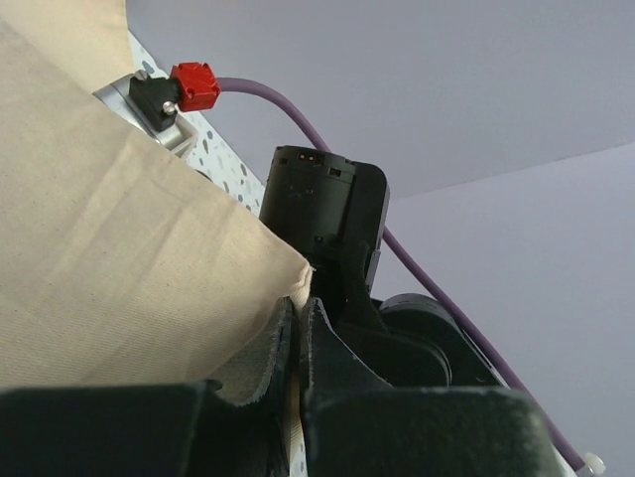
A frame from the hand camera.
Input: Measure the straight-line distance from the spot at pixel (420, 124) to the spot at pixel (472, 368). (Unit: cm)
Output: Looks like 46.2cm.
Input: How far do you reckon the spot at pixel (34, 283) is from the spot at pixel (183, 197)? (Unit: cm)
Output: 5.7cm
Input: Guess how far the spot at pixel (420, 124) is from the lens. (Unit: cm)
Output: I'd say 56.8cm.
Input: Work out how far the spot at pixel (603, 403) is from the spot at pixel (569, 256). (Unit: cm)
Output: Best guess: 22.4cm.
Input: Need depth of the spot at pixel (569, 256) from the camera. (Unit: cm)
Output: Roughly 63.3cm.
